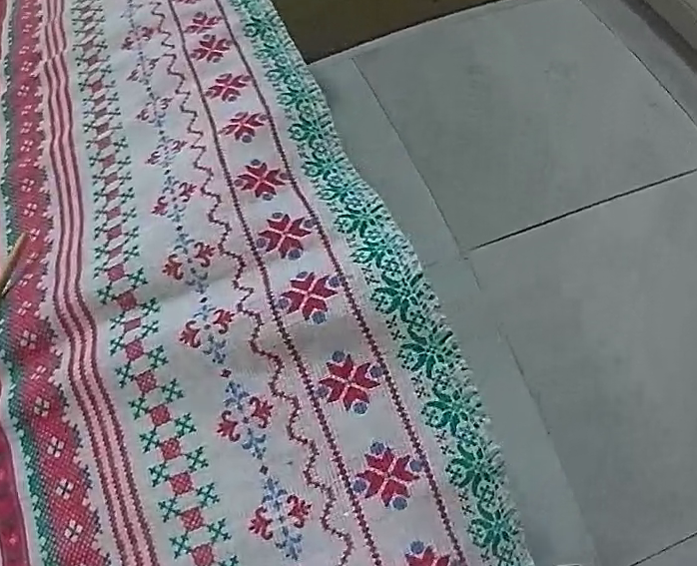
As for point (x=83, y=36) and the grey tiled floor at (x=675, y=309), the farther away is the grey tiled floor at (x=675, y=309).
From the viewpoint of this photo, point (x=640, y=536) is 40.2 cm away.
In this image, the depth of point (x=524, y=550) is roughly 15.2 cm.
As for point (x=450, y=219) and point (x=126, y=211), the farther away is point (x=450, y=219).
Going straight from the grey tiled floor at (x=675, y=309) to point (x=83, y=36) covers 48.1 cm.
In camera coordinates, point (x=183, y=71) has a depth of 24.9 cm.
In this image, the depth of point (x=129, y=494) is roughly 16.7 cm.
